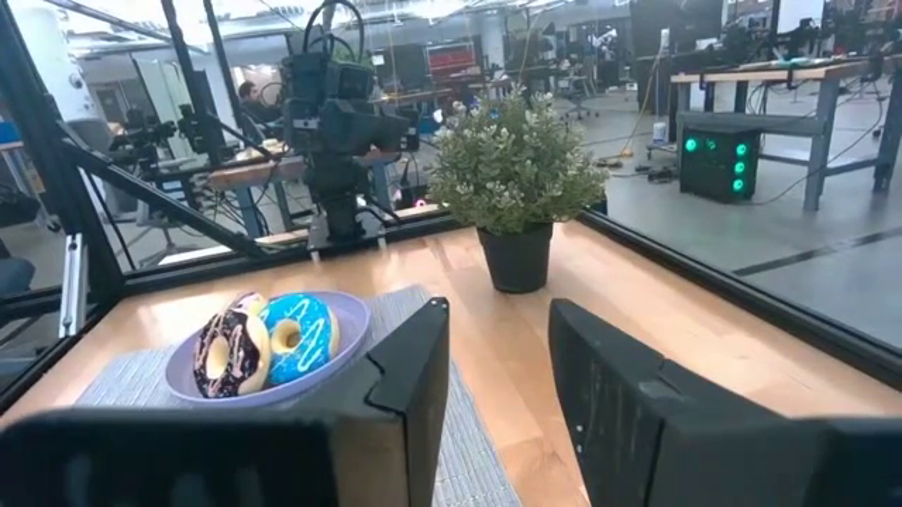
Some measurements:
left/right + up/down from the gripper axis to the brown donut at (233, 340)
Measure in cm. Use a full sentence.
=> To center the brown donut at (233, 340) on the tool axis, the gripper moves 19.3 cm to the left and 14.6 cm down.
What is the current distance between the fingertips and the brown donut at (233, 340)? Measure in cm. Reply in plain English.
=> Straight-line range from the fingertips to the brown donut at (233, 340): 33.7 cm.
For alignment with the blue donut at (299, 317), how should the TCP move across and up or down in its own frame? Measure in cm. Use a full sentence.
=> Aligning the claw with the blue donut at (299, 317) in the end effector's frame takes 14.9 cm to the left and 14.4 cm down.
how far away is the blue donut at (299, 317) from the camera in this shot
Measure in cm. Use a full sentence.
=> Along the camera's viewing axis, the blue donut at (299, 317) is 41.5 cm out.
